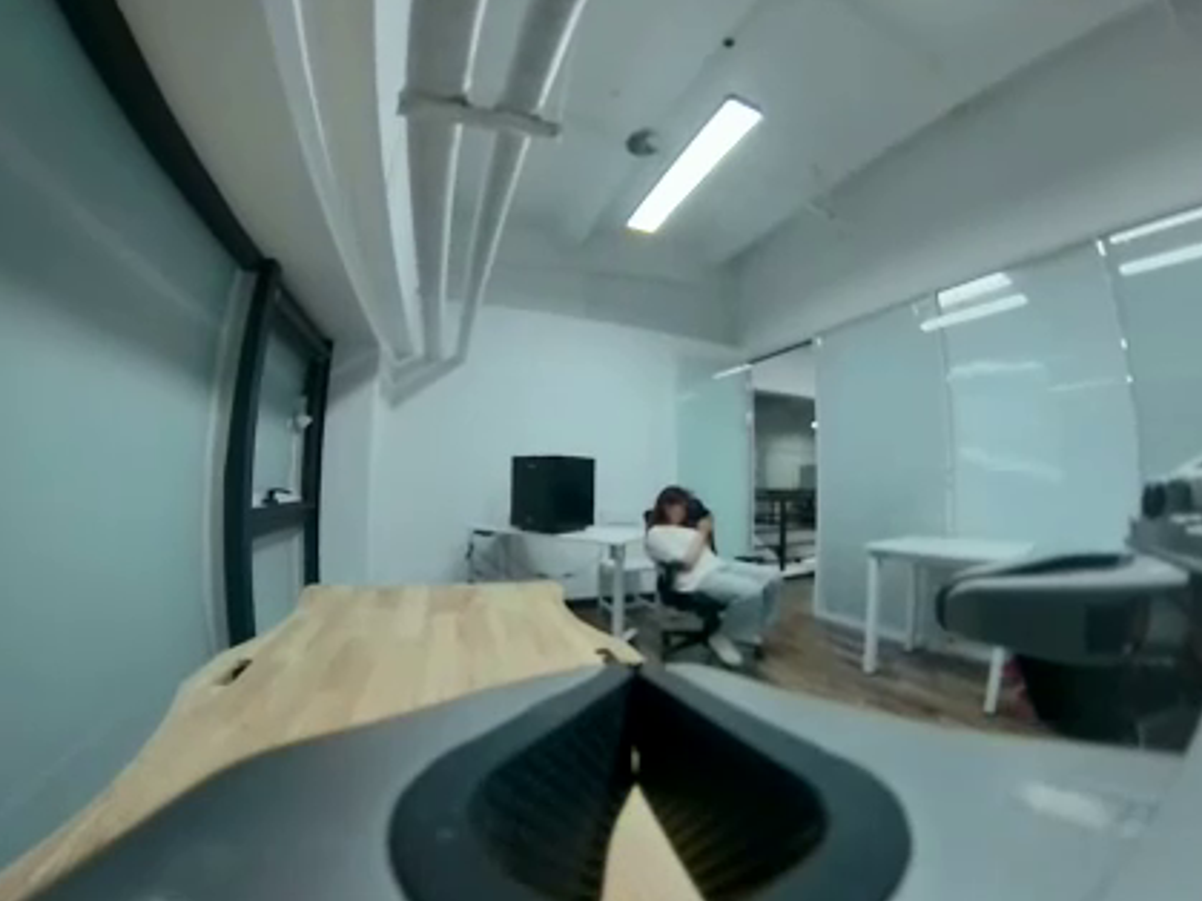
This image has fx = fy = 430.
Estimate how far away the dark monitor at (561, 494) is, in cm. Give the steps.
Real span ≈ 54.5 cm
Endpoints: (512, 494), (592, 494)
Apparent span = 592 - 512 = 80 px
Depth = focal length · real span / apparent span = 430 · 54.5 / 80 = 292.9 cm
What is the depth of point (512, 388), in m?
3.60
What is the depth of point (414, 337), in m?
2.80
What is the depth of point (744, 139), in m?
2.79
